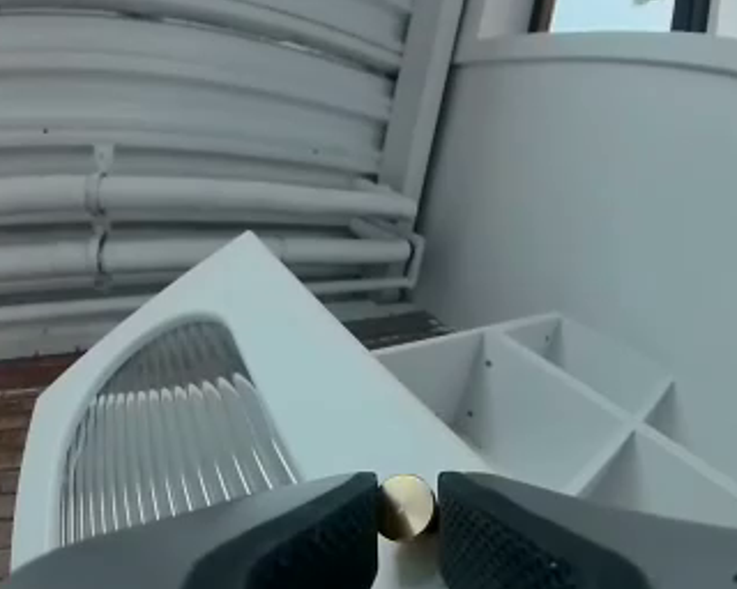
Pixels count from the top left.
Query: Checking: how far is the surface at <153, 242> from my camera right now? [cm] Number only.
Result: 83.6
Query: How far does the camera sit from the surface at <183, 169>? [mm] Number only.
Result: 1131
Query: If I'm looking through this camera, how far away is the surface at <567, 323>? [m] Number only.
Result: 0.781
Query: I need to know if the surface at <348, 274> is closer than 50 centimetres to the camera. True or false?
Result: false
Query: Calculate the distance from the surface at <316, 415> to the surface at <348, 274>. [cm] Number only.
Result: 114.3
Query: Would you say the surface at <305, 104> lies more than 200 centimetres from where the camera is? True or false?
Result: false
